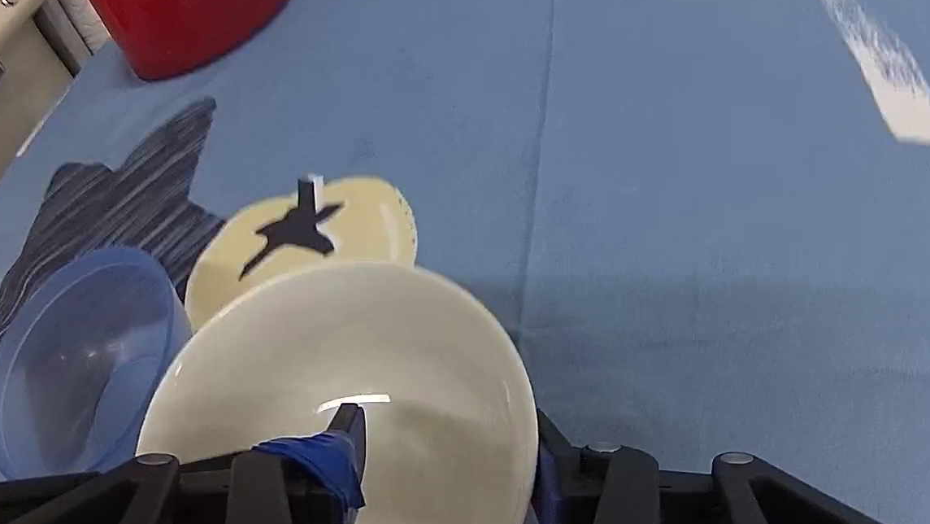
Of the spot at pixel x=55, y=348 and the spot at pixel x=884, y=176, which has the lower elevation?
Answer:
The spot at pixel x=884, y=176
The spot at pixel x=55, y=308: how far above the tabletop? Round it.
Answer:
Roughly 0.03 metres
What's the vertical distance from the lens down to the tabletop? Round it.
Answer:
Roughly 0.18 metres
